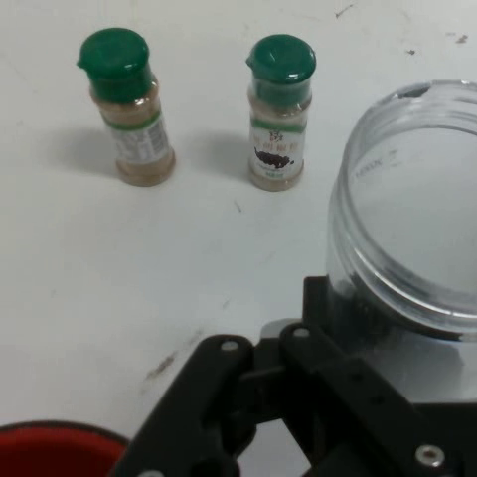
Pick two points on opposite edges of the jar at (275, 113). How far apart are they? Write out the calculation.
Actual size ≈ 3.3 cm
Endpoints: (250, 113), (307, 113)
Size in pixels = 307 − 250 = 57 px
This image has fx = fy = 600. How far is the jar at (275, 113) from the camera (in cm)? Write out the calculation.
Distance = focal length × actual size / size in pixels = 600 × 3.3 / 57 = 34.7 cm
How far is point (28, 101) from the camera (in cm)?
43.1
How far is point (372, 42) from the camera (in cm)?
48.9
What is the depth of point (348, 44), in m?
0.486
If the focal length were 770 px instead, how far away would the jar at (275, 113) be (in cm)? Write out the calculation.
Distance = focal length × actual size / size in pixels = 770 × 3.3 / 57 = 44.6 cm
